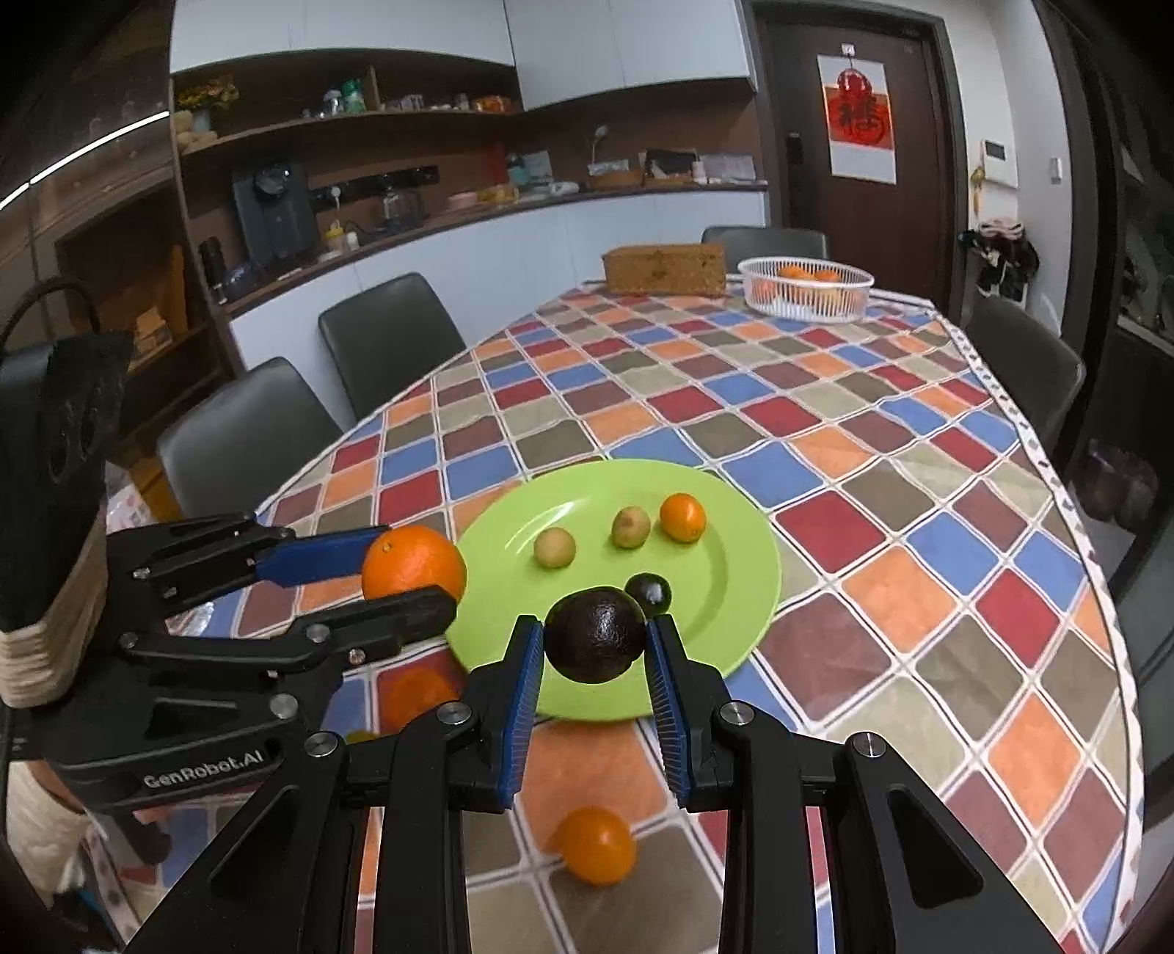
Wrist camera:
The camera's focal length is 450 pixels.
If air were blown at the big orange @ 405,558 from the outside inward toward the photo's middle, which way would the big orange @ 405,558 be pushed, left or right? right
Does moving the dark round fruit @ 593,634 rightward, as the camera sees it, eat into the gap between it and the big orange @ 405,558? no
